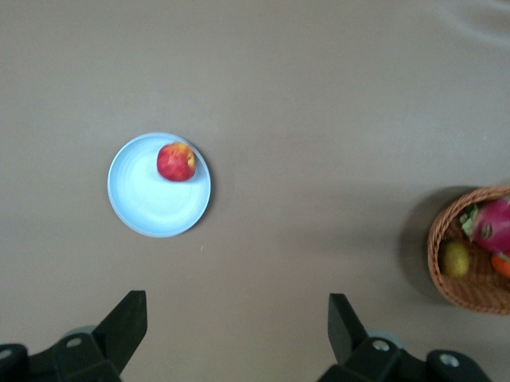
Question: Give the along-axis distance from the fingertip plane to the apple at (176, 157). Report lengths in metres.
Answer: 0.383 m

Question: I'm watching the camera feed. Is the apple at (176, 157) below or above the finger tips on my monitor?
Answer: above

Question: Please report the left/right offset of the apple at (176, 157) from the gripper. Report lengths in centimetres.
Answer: 13.1 cm left

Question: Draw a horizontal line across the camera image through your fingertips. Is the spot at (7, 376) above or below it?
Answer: below

